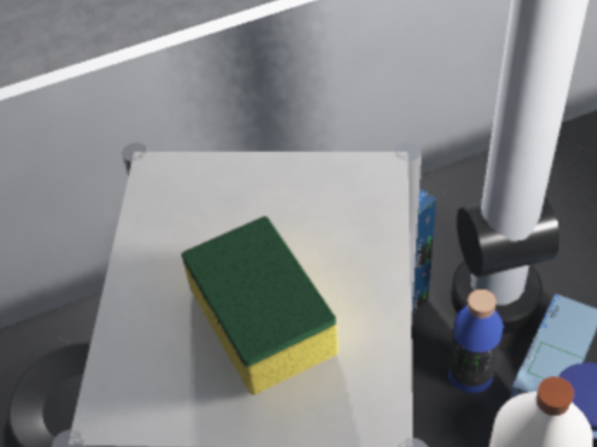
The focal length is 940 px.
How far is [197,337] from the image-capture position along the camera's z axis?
0.566 metres

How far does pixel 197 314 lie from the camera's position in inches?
22.69

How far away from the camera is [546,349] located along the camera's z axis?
113.4cm

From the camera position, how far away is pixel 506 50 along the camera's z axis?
0.913 meters

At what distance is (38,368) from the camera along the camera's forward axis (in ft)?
3.902

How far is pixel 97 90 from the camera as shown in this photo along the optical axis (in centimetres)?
122.5

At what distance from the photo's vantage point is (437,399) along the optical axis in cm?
114.8

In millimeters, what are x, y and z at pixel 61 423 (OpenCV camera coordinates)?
(-293, 247, 1154)

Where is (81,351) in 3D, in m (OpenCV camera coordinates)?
(-0.278, 0.164, 1.203)

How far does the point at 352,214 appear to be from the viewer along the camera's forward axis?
2.033 ft

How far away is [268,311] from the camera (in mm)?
529
